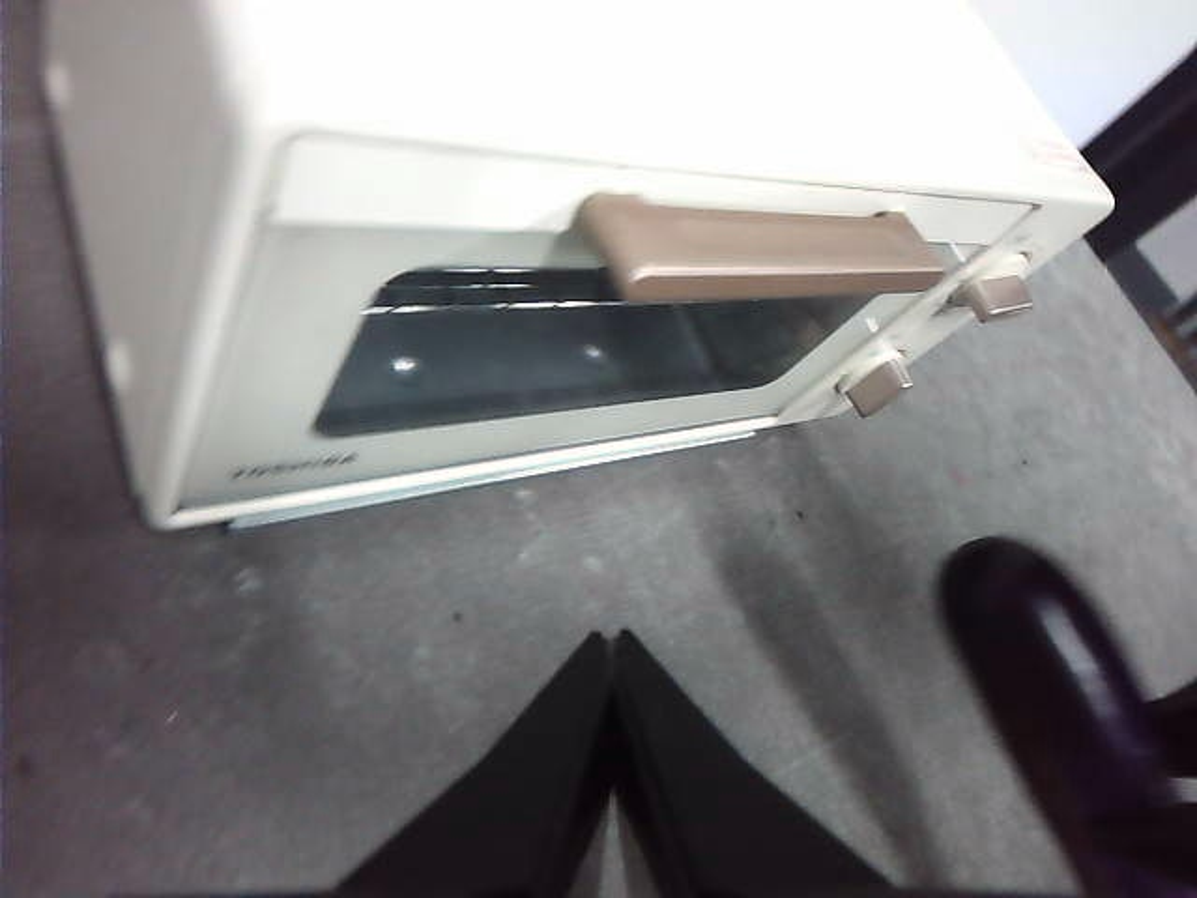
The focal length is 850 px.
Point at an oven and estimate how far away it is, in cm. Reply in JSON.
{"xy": [524, 204], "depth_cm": 20.3}
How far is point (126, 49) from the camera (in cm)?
23.0
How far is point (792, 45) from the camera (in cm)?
27.6
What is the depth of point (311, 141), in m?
0.162
